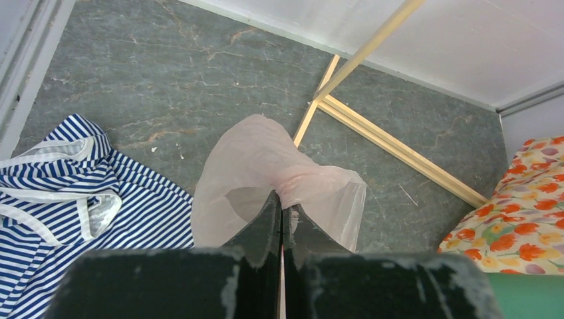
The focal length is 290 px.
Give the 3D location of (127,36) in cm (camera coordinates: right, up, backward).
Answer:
(-29.2, 22.8, -52.2)

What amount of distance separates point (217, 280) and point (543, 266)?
578 mm

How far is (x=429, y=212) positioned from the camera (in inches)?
26.23

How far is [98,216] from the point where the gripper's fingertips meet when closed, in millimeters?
391

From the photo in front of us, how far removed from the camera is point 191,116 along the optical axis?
52.5cm

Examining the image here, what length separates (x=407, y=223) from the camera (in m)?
0.64

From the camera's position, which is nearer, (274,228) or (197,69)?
(274,228)

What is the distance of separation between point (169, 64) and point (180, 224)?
297 millimetres

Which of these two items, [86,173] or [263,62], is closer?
[86,173]

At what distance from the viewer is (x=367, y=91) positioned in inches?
27.45

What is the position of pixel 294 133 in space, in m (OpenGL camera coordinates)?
(0.017, 0.053, -0.579)

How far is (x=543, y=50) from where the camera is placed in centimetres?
66.0

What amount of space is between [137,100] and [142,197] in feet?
0.57

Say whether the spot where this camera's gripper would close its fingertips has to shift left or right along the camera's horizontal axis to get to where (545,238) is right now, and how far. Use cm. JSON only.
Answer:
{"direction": "right", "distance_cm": 40.5}

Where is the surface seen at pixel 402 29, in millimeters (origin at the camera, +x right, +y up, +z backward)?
(259, 294, -640)

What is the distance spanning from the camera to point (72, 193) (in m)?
0.39

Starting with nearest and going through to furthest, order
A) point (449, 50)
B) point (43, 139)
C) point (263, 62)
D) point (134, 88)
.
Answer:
point (43, 139) < point (134, 88) < point (263, 62) < point (449, 50)

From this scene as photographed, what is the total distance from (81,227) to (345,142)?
0.50 metres

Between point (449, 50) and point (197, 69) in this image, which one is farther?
point (449, 50)

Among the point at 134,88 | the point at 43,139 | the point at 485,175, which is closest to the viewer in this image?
the point at 43,139

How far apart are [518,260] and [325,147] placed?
14.92 inches

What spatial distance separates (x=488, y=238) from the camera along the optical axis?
527 millimetres

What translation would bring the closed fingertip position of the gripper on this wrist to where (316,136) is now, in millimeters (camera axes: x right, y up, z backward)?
(65, 69, -460)

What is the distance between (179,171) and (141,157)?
64 millimetres

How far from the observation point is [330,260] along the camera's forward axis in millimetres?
33

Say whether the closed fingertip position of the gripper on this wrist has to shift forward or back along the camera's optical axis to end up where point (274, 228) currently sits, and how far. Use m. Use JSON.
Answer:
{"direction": "back", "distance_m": 0.054}

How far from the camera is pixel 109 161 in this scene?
1.468 ft
